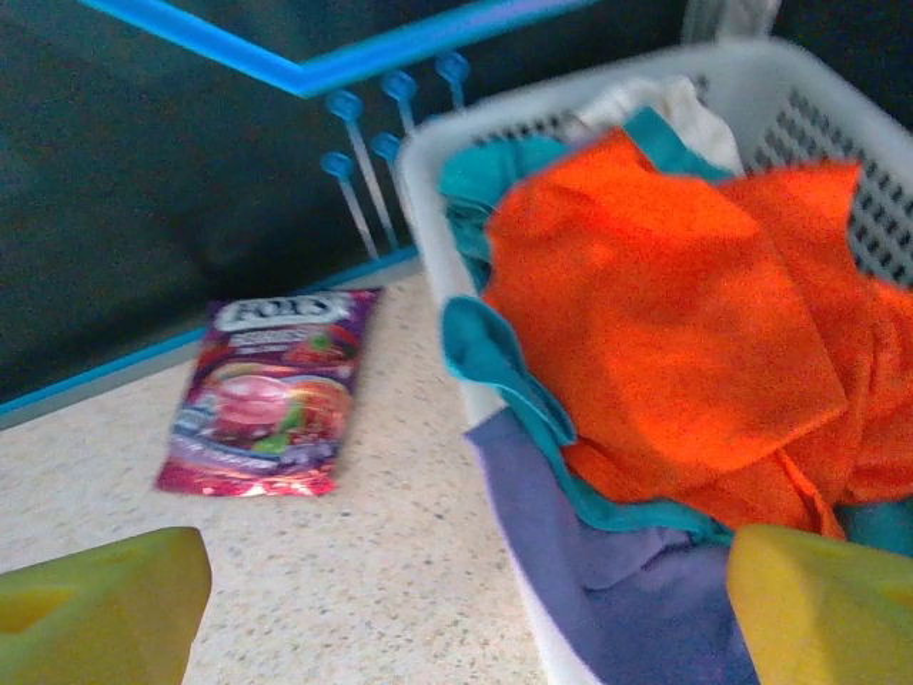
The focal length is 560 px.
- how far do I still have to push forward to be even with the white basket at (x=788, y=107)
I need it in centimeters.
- 31.2 centimeters
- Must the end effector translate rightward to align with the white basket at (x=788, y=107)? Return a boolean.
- true
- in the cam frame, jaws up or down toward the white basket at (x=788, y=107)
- up
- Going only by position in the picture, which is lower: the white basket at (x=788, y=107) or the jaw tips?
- the jaw tips
